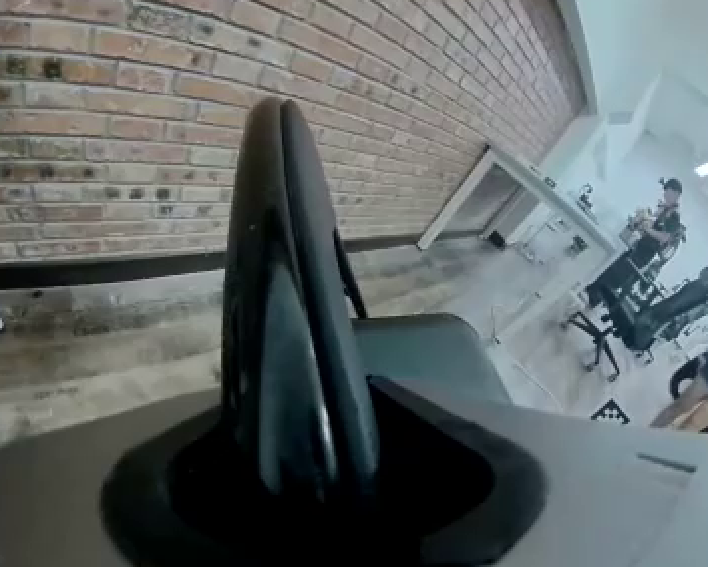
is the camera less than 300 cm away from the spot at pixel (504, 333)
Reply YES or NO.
YES

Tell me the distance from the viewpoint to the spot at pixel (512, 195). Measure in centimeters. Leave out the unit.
237.2

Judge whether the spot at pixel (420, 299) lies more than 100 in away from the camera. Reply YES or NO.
NO

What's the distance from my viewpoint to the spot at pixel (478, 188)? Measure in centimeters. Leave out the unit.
180.9

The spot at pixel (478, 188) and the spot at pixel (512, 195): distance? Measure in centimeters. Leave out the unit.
80.3

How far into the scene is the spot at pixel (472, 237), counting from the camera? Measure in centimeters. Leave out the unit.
246.6

